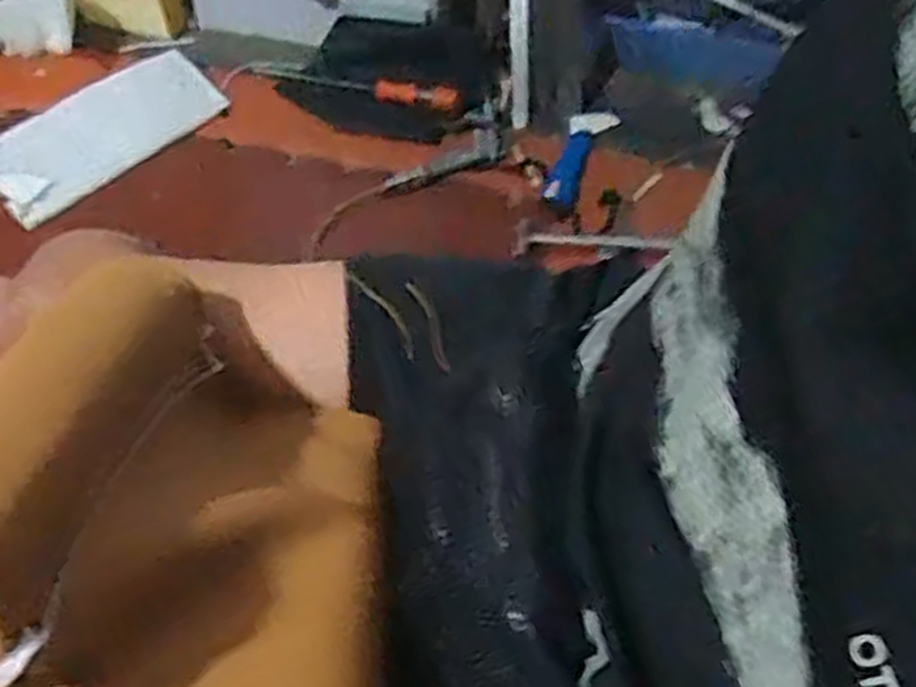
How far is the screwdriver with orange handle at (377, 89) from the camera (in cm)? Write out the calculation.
Opposite edges: (250, 70), (464, 104)
Physical size parallel to the image plane ~ 27.0 cm
Size in the image = sqrt((464 - 250)**2 + (104 - 70)**2) = 217 px
Focal length ~ 950 px
Depth = focal length * physical size / size in the image = 950 * 27.0 / 217 = 118.2 cm
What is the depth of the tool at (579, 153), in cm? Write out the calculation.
Opposite edges: (602, 111), (551, 207)
Physical size parallel to the image plane ~ 12.9 cm
Size in the image = sqrt((602 - 551)**2 + (207 - 111)**2) = 109 px
Depth = focal length * physical size / size in the image = 950 * 12.9 / 109 = 112.4 cm
